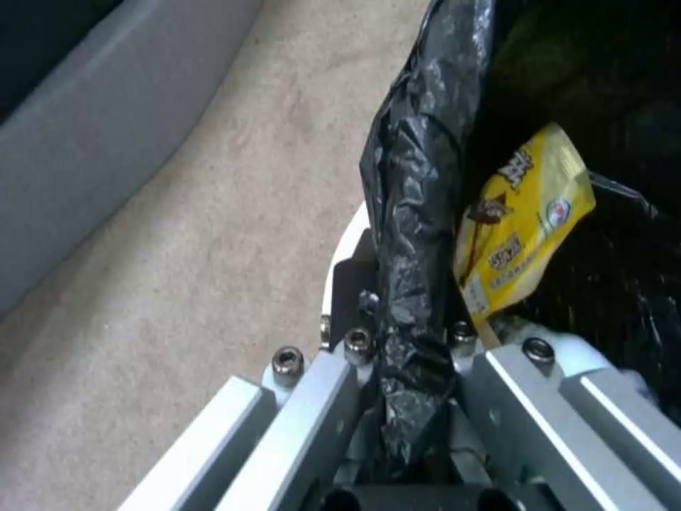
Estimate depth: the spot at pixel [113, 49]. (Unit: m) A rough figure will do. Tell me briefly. The distance between the lens and the spot at pixel [113, 49] is 0.48 m.
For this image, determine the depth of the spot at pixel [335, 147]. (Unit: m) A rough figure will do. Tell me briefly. Looking through the camera, the spot at pixel [335, 147] is about 0.56 m away.
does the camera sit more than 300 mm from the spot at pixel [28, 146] yes
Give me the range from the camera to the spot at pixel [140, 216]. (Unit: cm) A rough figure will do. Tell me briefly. The z-distance from the camera to the spot at pixel [140, 216] is 56 cm.
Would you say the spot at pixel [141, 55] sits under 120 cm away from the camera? yes
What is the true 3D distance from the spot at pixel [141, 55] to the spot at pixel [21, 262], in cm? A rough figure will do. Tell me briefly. distance from the spot at pixel [141, 55] to the spot at pixel [21, 262] is roughly 29 cm
